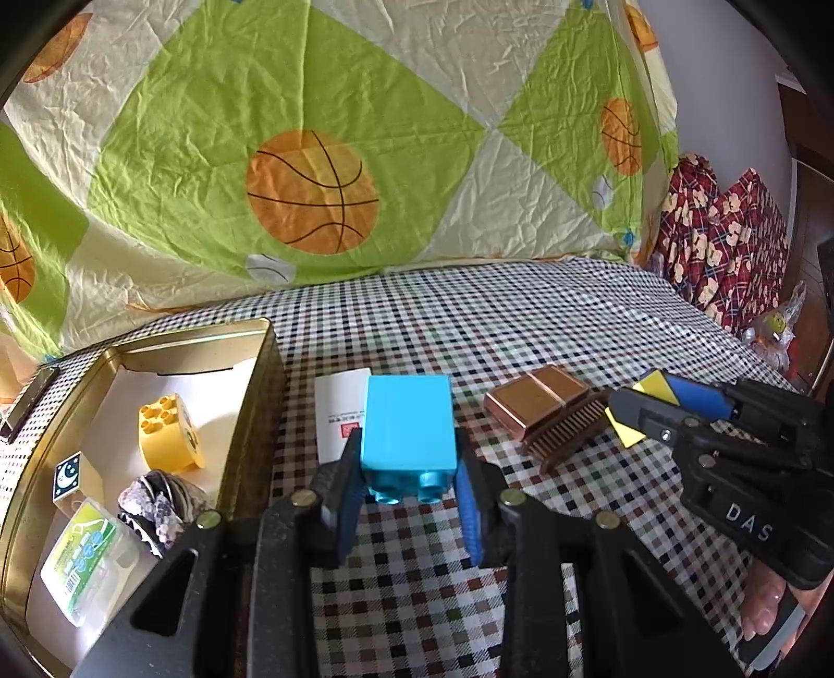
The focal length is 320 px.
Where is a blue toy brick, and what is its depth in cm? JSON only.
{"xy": [409, 452], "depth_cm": 9.9}
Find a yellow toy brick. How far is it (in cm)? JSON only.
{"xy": [169, 443], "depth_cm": 14.0}
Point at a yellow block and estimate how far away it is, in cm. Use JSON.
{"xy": [655, 387], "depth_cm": 12.5}
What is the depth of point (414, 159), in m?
0.335
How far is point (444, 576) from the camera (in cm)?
12.6
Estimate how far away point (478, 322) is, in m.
0.326
